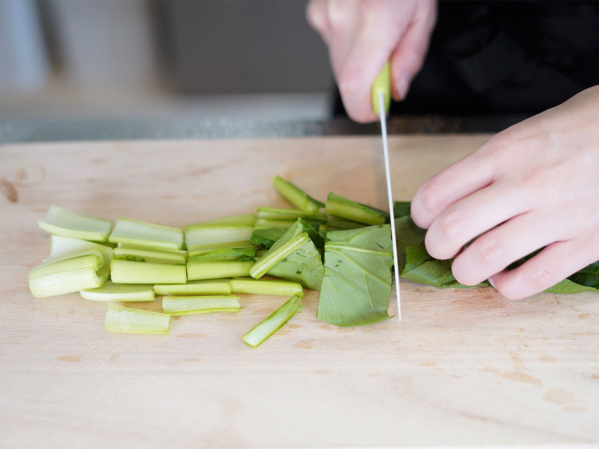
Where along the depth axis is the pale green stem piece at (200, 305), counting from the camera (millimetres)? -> 424 millimetres
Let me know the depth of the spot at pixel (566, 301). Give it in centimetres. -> 42.6 centimetres
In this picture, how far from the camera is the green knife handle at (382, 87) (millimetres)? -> 471 millimetres
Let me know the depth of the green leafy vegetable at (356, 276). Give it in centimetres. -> 41.9 centimetres
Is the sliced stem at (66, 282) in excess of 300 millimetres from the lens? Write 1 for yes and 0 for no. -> 1
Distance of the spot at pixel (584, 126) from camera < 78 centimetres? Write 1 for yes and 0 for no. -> 1
